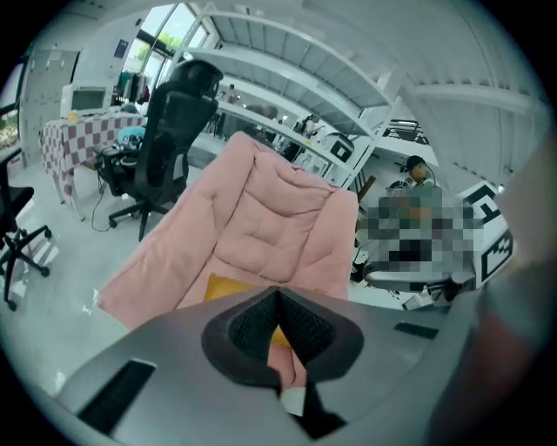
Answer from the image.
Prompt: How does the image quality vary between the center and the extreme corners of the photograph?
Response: The center is bright and visible, whereas the extreme corners are darkened to black by the wide-angle lens.

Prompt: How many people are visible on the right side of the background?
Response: One person is visible on the right side of the background.

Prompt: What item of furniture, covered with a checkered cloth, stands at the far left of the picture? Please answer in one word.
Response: Table

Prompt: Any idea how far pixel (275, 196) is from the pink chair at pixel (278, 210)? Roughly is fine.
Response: Just about 6 cm.

